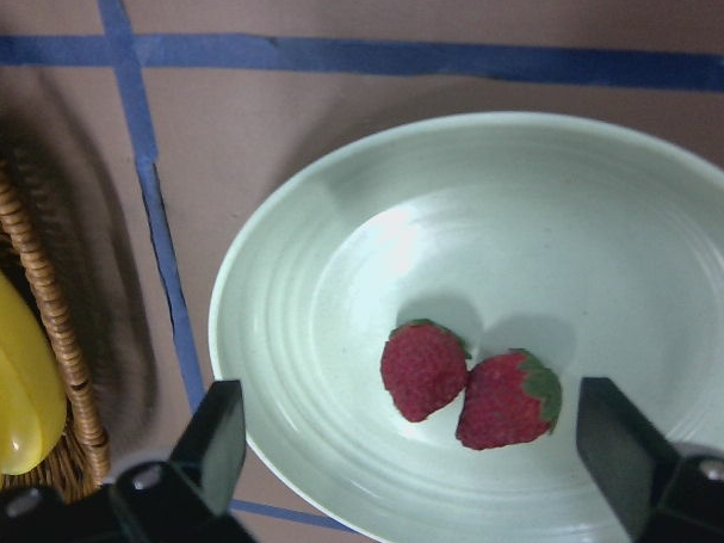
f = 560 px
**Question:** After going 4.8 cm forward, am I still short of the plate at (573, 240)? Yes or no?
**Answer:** No.

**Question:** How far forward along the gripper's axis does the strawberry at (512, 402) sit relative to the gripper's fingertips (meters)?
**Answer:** ~0.021 m.

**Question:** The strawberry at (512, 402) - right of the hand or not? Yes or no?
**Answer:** Yes.

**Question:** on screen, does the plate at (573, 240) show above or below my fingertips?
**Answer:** Above.

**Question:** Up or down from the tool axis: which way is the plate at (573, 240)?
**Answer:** Up.

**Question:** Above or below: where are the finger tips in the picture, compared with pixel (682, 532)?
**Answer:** Above.

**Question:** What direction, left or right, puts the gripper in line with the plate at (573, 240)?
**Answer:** Right.

